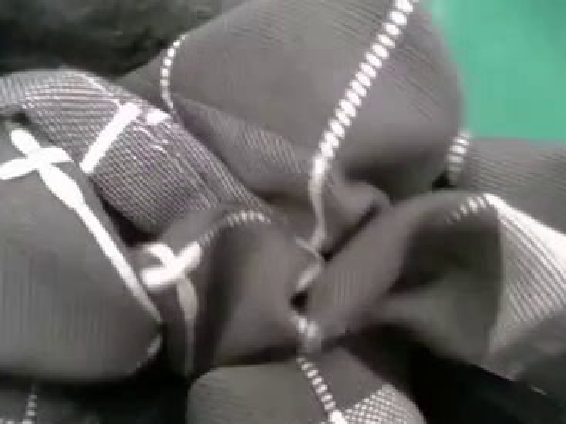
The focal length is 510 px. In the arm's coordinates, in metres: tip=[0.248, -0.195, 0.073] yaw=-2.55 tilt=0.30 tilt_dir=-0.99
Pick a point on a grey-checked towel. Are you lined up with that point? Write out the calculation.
Grey-checked towel: pixel (298, 330)
Spot straight below the gripper: (312, 364)
Gap right in the image ≈ -0.005 m
Gap up in the image ≈ 0.012 m
Image right, in the arm's axes = (cos(yaw), sin(yaw)) = (cos(-2.55), sin(-2.55)) = (-0.830, -0.558)
Image up, in the arm's axes = (-sin(yaw), cos(yaw)) = (0.558, -0.830)
Move = gap right * image right + gap up * image up = -0.005 * (-0.830, -0.558) + 0.012 * (0.558, -0.830) = (0.011, -0.007) m
Target = tip + move = (0.248, -0.195) + (0.011, -0.007) = (0.259, -0.202) m
Length of the move = sqrt(0.011^2 + (-0.007)^2) = 0.013 m
Lined up (within 0.02 m)? 0.013 < 0.02, so yes
